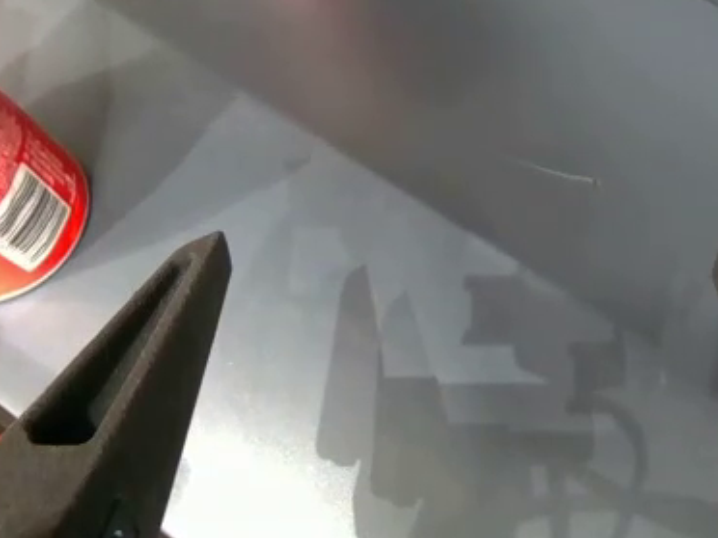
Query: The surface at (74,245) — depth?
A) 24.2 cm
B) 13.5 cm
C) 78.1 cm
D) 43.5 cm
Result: A)
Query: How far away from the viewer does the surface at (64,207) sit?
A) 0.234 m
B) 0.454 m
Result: A)
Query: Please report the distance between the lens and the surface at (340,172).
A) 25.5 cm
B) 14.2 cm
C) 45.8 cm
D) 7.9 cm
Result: A)
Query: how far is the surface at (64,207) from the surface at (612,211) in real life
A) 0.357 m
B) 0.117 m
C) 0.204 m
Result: C)
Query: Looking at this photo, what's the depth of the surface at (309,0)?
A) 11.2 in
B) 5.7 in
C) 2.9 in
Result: A)
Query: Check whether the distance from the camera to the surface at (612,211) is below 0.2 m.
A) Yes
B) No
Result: B)
